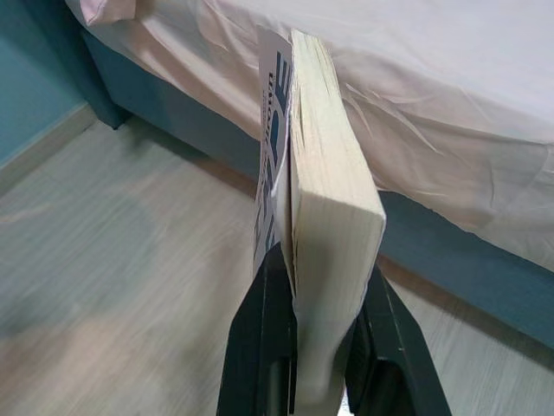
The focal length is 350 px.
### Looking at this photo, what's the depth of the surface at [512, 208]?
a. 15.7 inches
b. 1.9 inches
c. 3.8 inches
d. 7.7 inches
a

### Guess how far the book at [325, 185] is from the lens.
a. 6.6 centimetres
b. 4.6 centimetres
a

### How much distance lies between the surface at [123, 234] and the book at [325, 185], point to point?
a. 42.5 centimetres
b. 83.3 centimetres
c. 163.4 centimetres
b

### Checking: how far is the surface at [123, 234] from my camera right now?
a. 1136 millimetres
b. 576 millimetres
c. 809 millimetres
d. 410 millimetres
c

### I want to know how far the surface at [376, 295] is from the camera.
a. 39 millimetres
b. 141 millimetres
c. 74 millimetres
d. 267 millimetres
c

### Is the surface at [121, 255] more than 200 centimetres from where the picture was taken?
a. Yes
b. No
b

